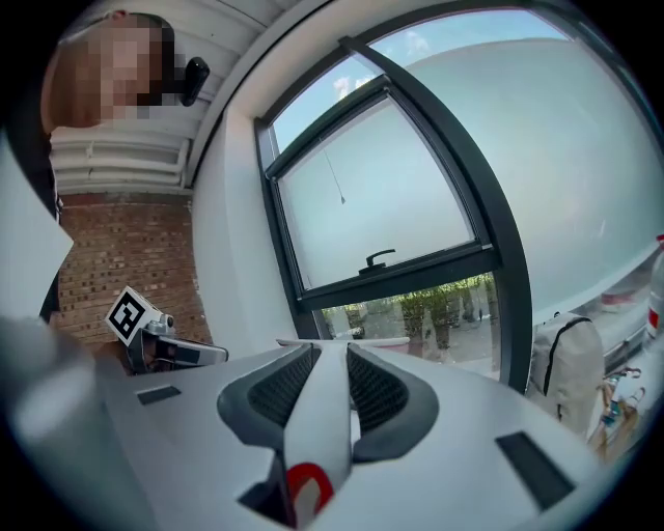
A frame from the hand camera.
Q1. Give me the range from the camera to the spot at pixel <422, 275>. (Unit: inches)
A1. 19.4 in

Q2. Is the spot at pixel <266, 292> at less than 12 in from the camera? Yes or no?
A2. no

Q3. Is the camera closer to the spot at pixel <297, 158> than to the spot at pixel <250, 339>? Yes or no?
A3. no

Q4. Please tell me the depth of the spot at pixel <374, 278> as seen from the camera. (Unit: inches)
A4. 22.9 in

